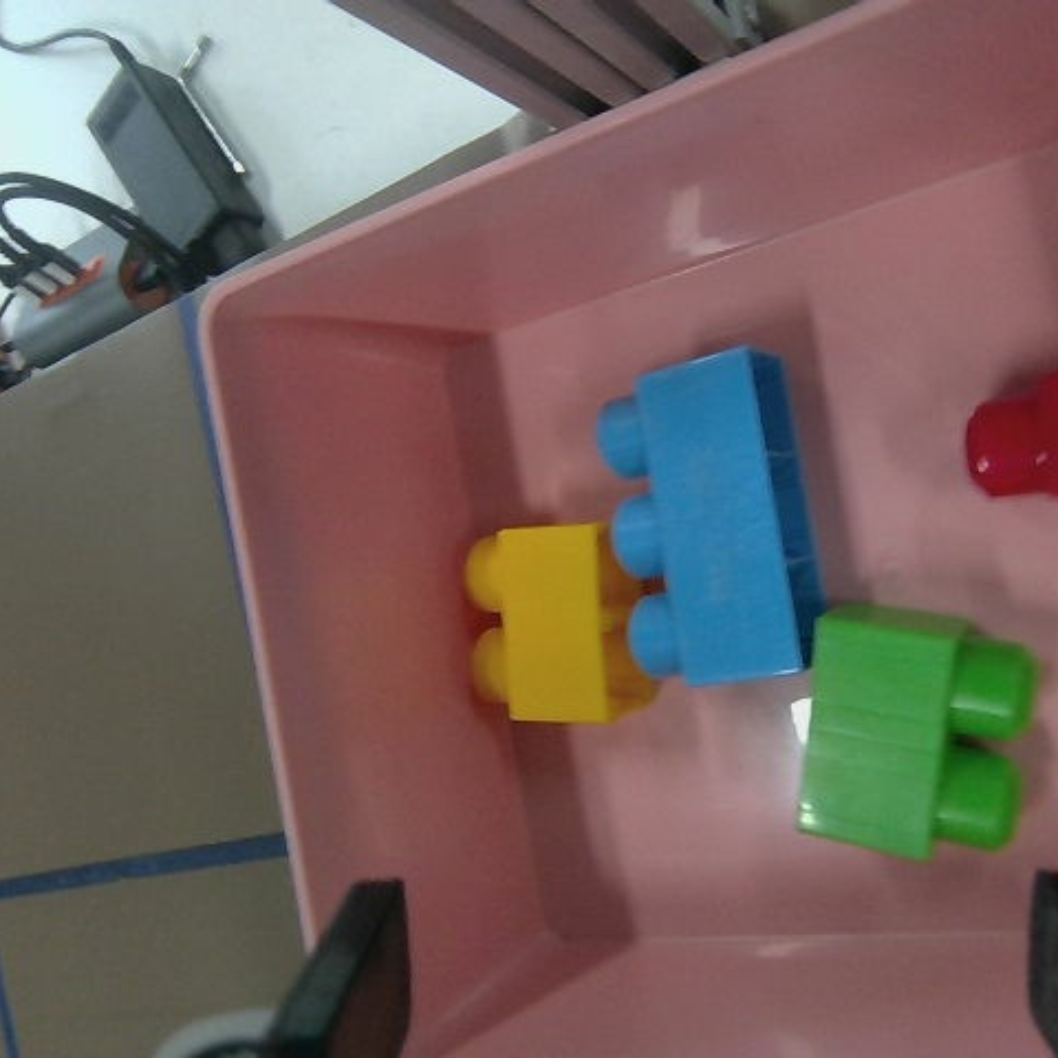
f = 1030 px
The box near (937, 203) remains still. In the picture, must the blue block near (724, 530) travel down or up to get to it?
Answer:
up
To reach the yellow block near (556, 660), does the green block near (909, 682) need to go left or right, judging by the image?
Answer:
left
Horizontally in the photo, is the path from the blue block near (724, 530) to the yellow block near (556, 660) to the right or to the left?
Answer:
left
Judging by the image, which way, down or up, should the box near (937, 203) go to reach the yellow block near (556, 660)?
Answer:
down
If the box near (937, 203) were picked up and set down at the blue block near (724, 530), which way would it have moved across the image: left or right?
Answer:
left
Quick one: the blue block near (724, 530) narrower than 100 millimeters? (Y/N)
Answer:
Y.
